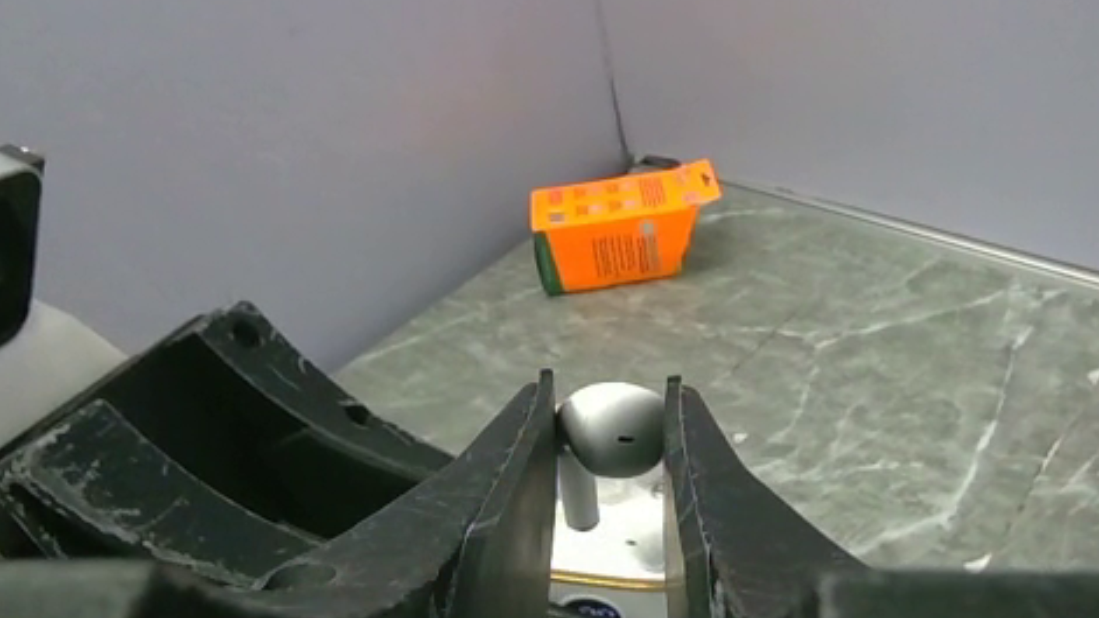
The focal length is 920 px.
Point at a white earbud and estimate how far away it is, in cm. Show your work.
Position in the image: (612, 425)
Endpoints: (561, 457), (659, 457)
Apparent span = 659 - 561 = 98 px
Real span: about 1.2 cm
Distance = focal length * real span / apparent span = 920 * 1.2 / 98 = 11.3 cm
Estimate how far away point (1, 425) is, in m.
0.17
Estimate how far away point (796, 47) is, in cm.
82.0
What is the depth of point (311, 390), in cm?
21.3
